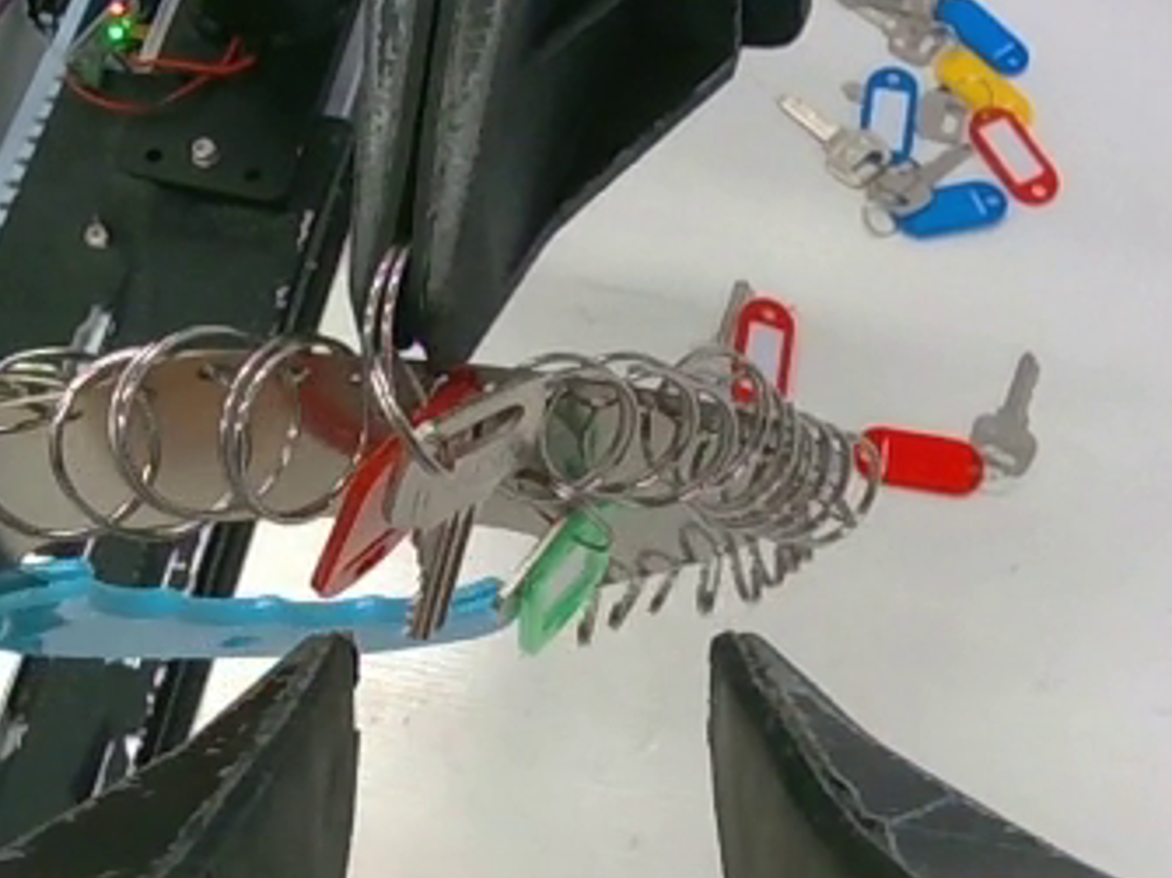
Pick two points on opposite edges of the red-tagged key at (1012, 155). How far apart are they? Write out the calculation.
Physical size ≈ 4.8 cm
Opposite edges: (981, 108), (1043, 201)
Size in pixels = sqrt((1043 - 981)^2 + (201 - 108)^2) = 112 px
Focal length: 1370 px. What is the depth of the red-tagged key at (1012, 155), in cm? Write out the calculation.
Distance from the camera = focal length * physical size / size in pixels = 1370 * 4.8 / 112 = 58.7 cm
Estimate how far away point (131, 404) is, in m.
0.158
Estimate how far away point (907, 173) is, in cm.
55.7
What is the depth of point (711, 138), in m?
0.561
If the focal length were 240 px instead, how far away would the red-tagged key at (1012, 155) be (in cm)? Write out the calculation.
Distance from the camera = focal length * physical size / size in pixels = 240 * 4.8 / 112 = 10.3 cm
